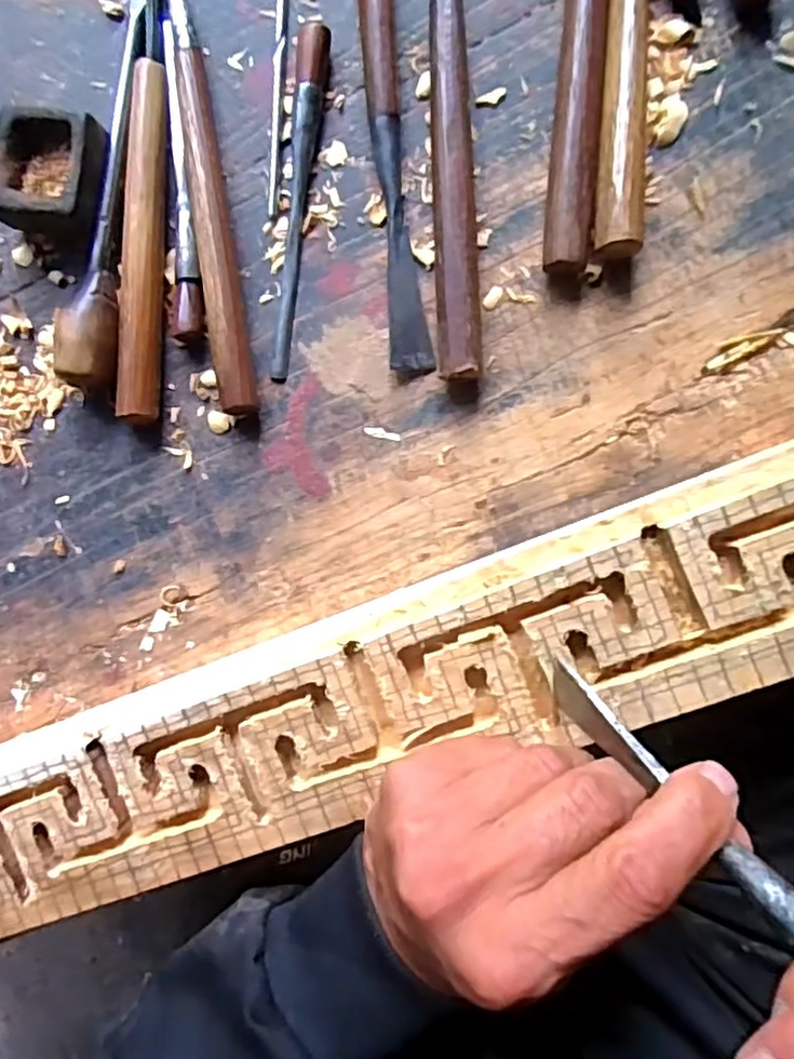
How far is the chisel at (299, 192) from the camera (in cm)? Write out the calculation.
Edges: (315, 22), (286, 380)
Physical size ≈ 16.1 cm
Size in the image = √((315 - 286)² + (380 - 22)²) = 359 px
Focal length ≈ 680 px
Distance from the camera = focal length · physical size / size in the image = 680 · 16.1 / 359 = 30.5 cm
